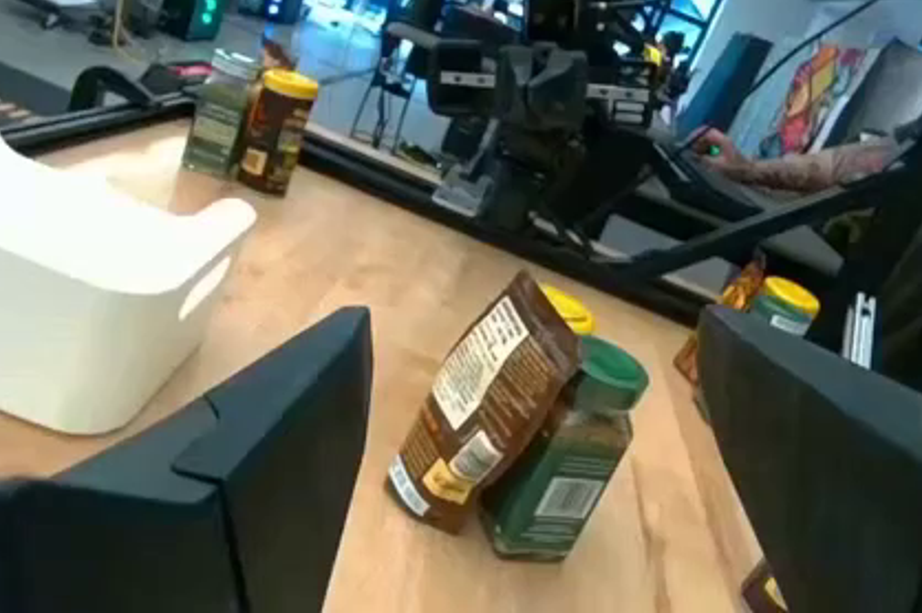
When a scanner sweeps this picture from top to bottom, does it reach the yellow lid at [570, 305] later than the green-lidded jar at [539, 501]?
No.
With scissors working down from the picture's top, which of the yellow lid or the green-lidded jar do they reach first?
The yellow lid.
